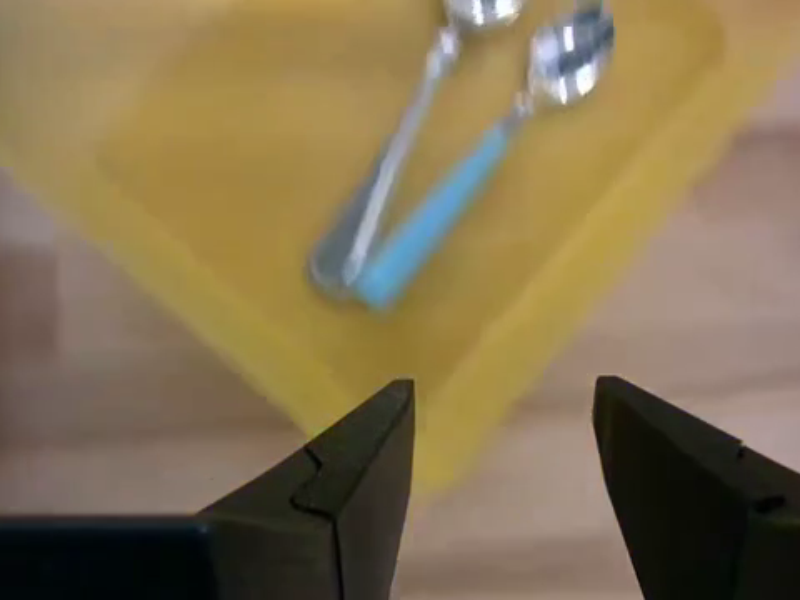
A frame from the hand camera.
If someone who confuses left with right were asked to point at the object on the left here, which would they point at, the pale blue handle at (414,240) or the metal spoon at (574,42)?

The metal spoon.

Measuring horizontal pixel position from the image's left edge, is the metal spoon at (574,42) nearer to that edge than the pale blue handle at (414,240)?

No.

